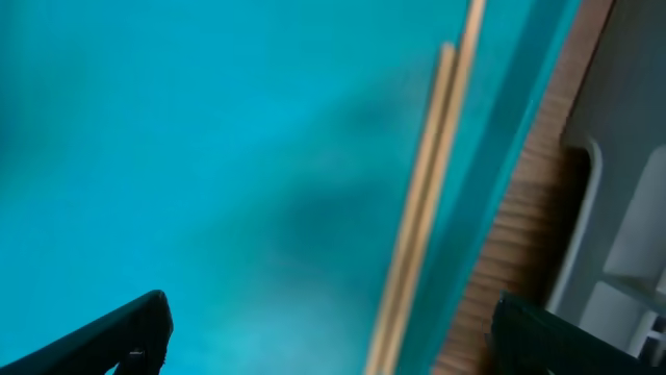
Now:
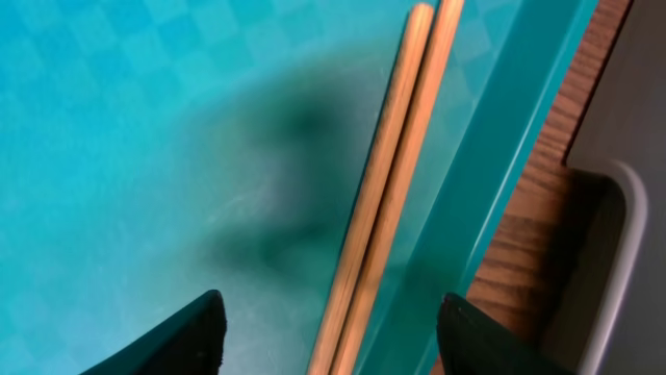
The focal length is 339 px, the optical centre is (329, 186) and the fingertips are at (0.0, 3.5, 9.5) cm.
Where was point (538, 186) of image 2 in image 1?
[543, 160]
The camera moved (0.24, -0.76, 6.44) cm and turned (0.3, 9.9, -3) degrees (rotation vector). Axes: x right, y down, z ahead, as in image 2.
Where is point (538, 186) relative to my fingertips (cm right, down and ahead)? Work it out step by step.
In image 1: (543, 160)
Lens distortion: small
Corrected for the turn = (543, 160) rotated by (-0.3, -9.9, 3) degrees = (469, 173)
Disparity in x = 469 - 538 = -69 px
Pixels from centre = 469 - 329 = 140 px
Depth = (focal length · move right - pixels from centre · move ahead) / disparity = (339 · 0.24 - 140 · 6.44) / (-69) = (81.36 - 901.6) / (-69) = -820.24 / (-69) = 11.9 cm
Right of the camera = (x - centre x) · depth / focal length = (538 - 329) · 11.9 / 339 = 7.3 cm
Down from the camera = (y - centre y) · depth / focal length = (186 - 186) · 11.9 / 339 = 0.0 cm
Offset = (right, down, depth) - fingertips = (7.3, 0.0, 11.9) - (0.0, 3.5, 9.5) = (7.3, -3.5, 2.4) cm
If I closed now, would that point be between the fingertips? no
